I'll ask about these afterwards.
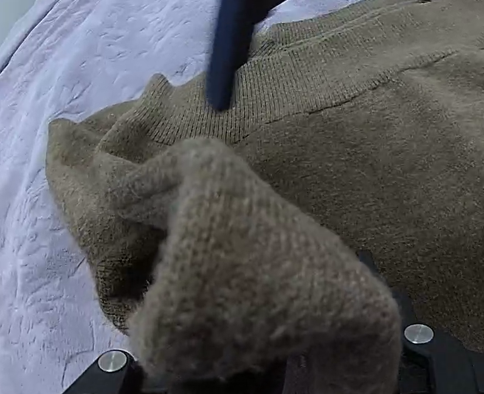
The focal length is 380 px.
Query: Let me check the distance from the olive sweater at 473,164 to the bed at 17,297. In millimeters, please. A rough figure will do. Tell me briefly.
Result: Straight line: 274 mm.
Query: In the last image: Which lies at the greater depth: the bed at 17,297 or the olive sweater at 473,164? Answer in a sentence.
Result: That would be the bed.
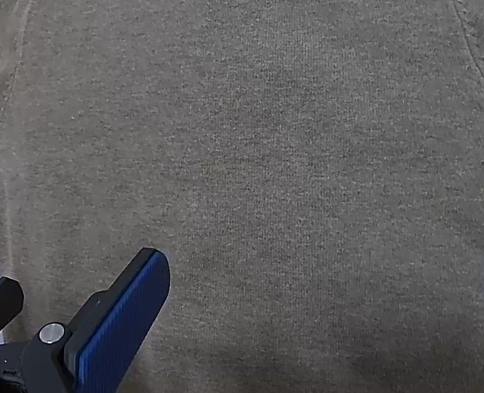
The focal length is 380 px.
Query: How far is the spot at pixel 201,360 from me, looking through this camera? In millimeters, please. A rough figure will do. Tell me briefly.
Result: Roughly 214 mm from the viewpoint.
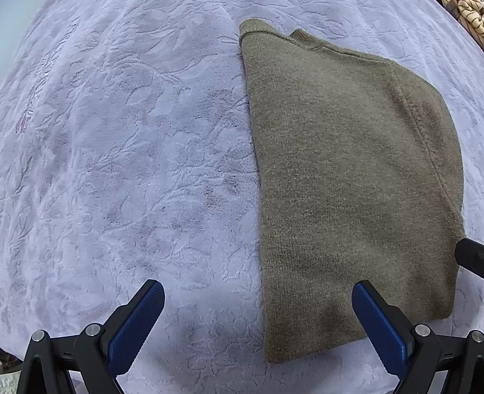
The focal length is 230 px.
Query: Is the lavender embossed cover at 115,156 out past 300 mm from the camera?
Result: No
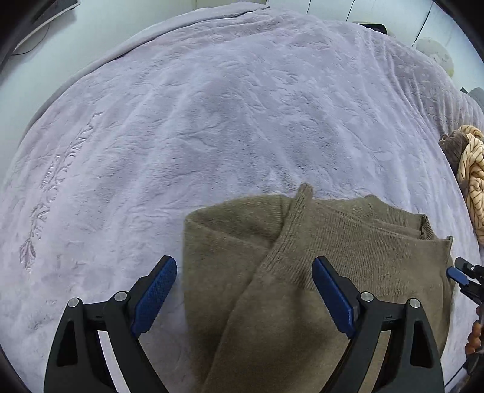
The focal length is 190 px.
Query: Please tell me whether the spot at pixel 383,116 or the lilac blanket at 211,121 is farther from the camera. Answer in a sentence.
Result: The spot at pixel 383,116 is further away.
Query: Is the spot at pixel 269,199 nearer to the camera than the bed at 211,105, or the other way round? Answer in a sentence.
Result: The spot at pixel 269,199 is closer to the camera.
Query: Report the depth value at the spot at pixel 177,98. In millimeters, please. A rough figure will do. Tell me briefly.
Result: Depth: 187 mm.
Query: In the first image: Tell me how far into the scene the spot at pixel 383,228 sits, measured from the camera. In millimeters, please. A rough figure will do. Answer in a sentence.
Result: The camera is 145 mm from the spot at pixel 383,228.
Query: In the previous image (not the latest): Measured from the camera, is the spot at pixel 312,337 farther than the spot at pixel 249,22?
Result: No
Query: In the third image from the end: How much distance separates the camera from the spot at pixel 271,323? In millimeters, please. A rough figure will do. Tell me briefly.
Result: Around 204 mm.
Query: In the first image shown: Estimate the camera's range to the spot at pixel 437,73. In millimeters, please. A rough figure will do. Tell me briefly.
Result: Estimated at 177 mm.
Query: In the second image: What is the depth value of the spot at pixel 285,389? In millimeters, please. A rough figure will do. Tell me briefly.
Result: Approximately 200 mm.
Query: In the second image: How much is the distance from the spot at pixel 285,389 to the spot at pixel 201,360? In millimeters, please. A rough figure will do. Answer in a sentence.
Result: That's roughly 51 mm.
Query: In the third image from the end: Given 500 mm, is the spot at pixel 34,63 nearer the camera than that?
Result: Yes
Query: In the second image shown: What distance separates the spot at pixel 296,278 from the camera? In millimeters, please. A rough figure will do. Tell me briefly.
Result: Around 200 mm.
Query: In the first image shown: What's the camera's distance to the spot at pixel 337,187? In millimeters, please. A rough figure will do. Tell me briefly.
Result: Around 162 mm.
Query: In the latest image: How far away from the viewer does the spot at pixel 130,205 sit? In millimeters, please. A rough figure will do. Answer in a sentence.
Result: The camera is 136 mm from the spot at pixel 130,205.
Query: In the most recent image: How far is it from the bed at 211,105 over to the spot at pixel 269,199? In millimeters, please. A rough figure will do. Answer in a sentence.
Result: The distance is about 130 mm.
